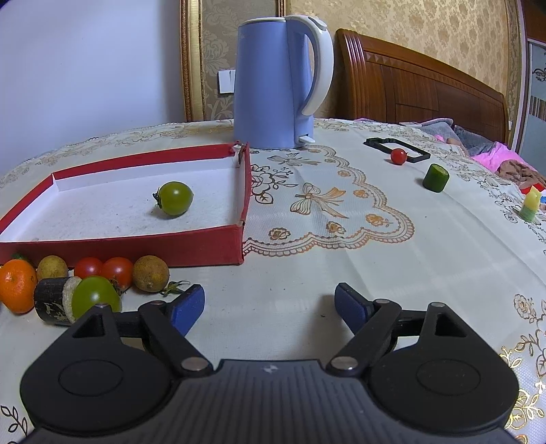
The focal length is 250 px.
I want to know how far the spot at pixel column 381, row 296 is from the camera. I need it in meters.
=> About 0.158 m.
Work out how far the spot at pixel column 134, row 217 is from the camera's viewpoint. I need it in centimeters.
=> About 24.1 cm.
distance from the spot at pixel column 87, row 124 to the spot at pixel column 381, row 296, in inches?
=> About 44.0 in.
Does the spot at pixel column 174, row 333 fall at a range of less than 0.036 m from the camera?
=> No.
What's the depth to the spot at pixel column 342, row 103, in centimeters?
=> About 96.9 cm.
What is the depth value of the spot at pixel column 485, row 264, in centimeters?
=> About 17.5 cm.
